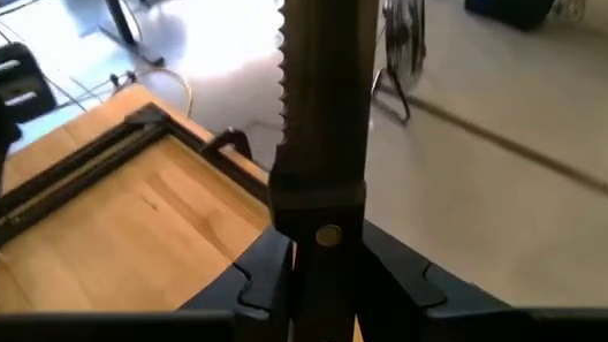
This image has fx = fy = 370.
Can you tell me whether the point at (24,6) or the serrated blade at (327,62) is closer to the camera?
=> serrated blade at (327,62)
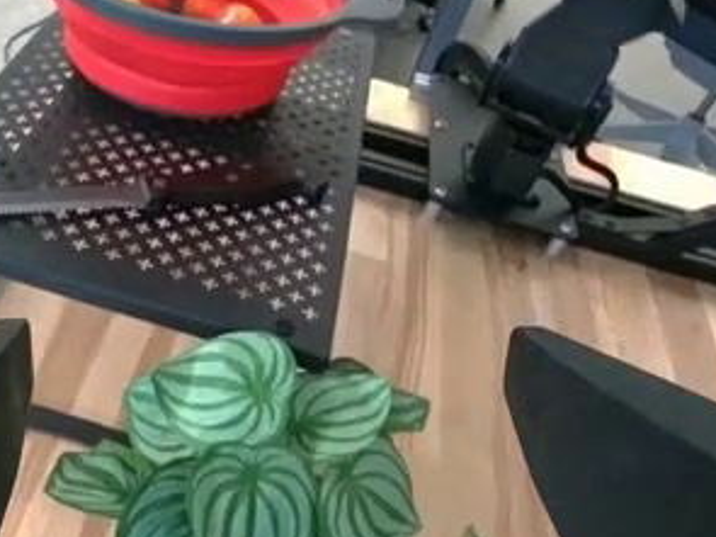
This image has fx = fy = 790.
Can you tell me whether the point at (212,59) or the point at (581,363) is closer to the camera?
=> point at (581,363)
